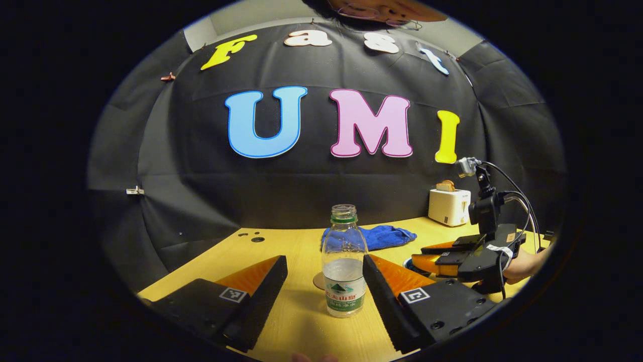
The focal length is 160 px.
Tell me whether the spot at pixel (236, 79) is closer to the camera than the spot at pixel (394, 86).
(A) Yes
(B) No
(A)
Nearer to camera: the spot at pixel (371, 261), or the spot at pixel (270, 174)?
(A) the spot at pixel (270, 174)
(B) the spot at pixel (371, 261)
(B)
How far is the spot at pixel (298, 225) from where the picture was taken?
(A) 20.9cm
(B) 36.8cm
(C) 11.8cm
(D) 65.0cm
(D)
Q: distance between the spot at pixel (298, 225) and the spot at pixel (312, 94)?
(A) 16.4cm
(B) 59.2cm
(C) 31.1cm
(B)
